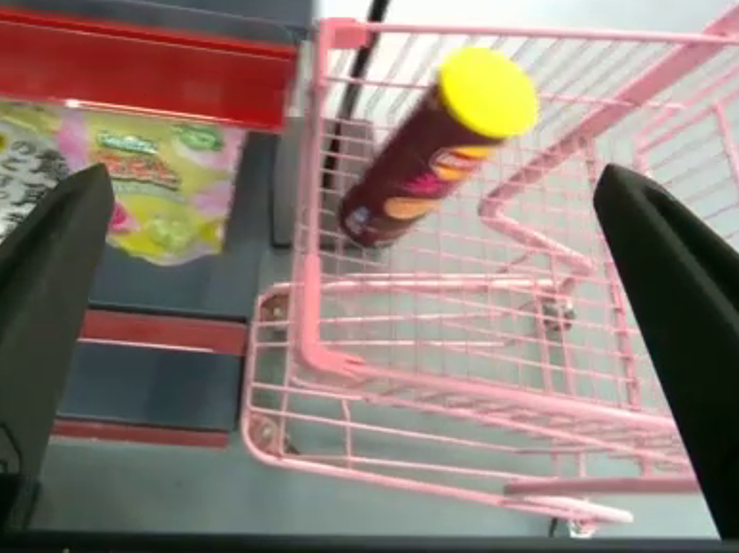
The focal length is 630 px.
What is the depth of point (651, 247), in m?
0.10
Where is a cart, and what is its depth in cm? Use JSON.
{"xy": [519, 408], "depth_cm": 43.9}
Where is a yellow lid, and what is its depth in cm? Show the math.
Pixel: (489, 100)
Edge pixels: (442, 63), (533, 124)
Size in the image = √((533 - 442)² + (124 - 63)²) = 110 px
True size ≈ 7.0 cm
Distance from the camera = focal length × true size / size in the image = 630 × 7.0 / 110 = 40.1 cm
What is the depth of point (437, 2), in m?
1.61
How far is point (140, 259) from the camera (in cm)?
63.9
